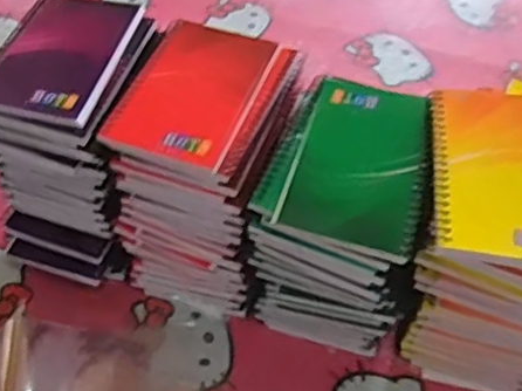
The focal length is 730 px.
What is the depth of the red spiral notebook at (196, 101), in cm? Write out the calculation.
Edges: (232, 32), (159, 163)
Actual span: about 10.3 cm
Span in pixels = sqrt((232 - 159)^2 + (163 - 32)^2) = 150 px
Depth = focal length * actual span / span in pixels = 730 * 10.3 / 150 = 50.1 cm
